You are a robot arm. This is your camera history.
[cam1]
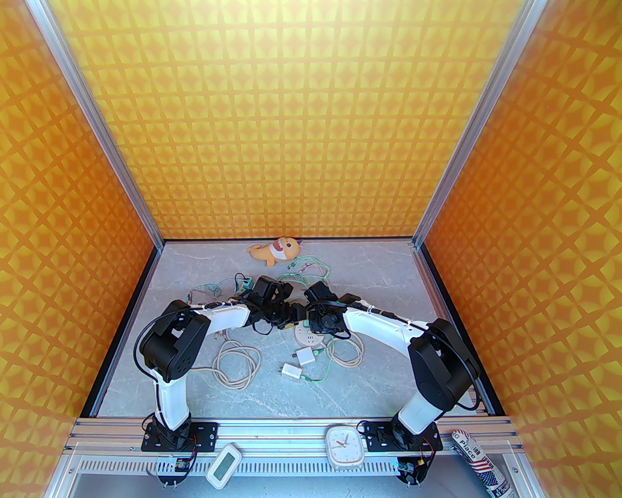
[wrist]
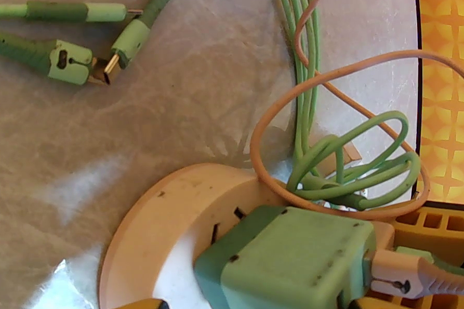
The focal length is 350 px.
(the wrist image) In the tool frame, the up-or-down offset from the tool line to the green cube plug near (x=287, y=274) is 0.4 in up.
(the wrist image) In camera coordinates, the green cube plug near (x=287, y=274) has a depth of 3.5 in.
